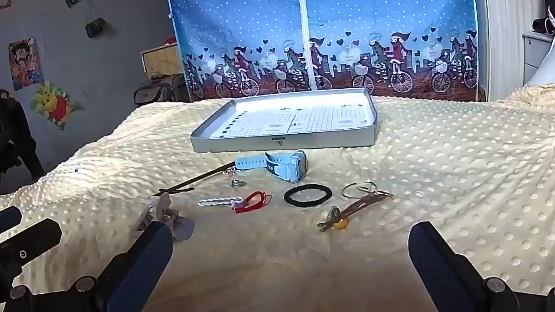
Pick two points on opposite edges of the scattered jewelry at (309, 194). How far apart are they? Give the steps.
True span ≈ 6.1 cm
Endpoints: (283, 198), (332, 192)
Span in the image = √((332 - 283)² + (198 - 192)²) = 49 px
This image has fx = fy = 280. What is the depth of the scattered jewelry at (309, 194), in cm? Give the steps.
Distance = focal length × true span / span in the image = 280 × 6.1 / 49 = 34.9 cm
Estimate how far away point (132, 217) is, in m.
0.28
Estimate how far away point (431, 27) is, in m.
0.98
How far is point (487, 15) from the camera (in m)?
0.93
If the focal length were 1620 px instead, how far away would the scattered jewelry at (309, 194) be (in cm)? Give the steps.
Distance = focal length × true span / span in the image = 1620 × 6.1 / 49 = 201.7 cm
